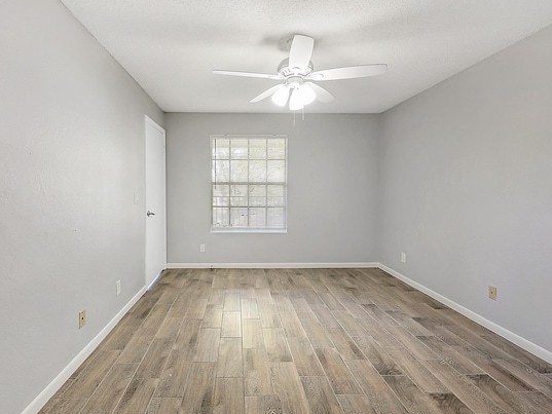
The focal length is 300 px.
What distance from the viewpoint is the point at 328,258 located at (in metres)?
4.82

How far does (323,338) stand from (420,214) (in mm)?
2145

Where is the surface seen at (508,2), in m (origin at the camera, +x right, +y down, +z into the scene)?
(1.44, -1.27, 1.96)

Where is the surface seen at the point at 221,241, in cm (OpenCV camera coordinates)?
(-85, 54, 466)

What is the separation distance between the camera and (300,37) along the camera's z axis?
77.6 inches

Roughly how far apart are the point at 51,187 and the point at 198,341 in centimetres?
152

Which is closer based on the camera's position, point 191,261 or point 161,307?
point 161,307

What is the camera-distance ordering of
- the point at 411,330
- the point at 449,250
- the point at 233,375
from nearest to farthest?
the point at 233,375, the point at 411,330, the point at 449,250

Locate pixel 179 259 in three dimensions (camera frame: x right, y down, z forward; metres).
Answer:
(-1.49, 0.81, 4.60)

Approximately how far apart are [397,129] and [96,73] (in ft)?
12.1

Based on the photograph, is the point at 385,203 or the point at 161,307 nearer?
the point at 161,307

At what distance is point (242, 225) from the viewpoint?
4764 mm

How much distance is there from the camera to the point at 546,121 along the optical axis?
2.28 m

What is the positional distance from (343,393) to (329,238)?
3085 mm

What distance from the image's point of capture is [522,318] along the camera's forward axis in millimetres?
2431

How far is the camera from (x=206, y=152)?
4.58 m

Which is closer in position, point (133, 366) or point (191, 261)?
point (133, 366)

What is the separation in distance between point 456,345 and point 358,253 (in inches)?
96.9

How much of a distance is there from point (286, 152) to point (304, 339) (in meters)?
2.96

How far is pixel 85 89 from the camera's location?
213 centimetres

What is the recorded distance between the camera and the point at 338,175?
4.78 m

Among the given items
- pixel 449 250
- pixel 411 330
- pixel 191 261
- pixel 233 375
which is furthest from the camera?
pixel 191 261

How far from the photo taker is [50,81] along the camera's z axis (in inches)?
67.5
